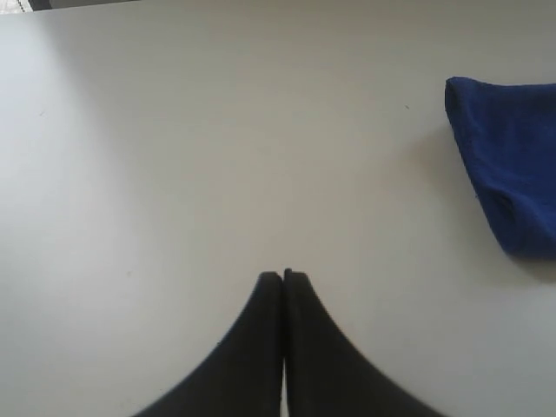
blue towel visible? Reply YES or NO. -> YES
For this image, is the camera closer to the spot at pixel (459, 340) or not, when compared with the spot at pixel (335, 168)? Reply YES or NO. -> YES
